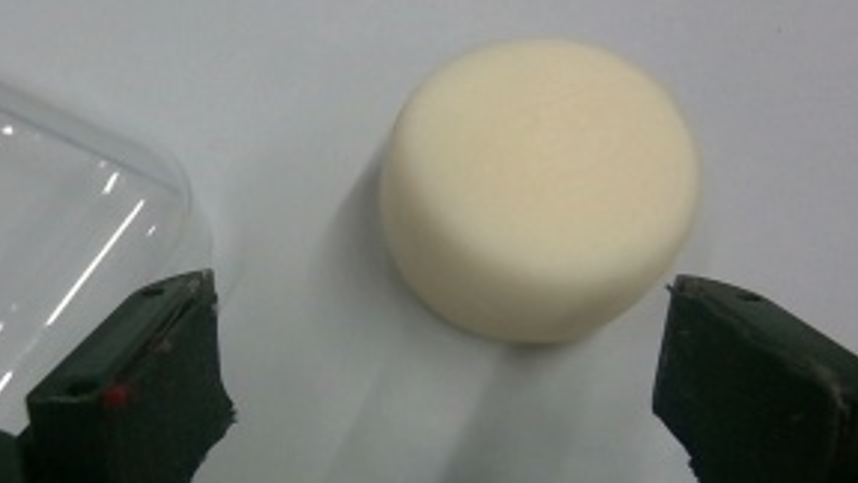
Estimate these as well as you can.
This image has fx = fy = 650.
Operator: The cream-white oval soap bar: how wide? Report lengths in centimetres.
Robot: 6.3
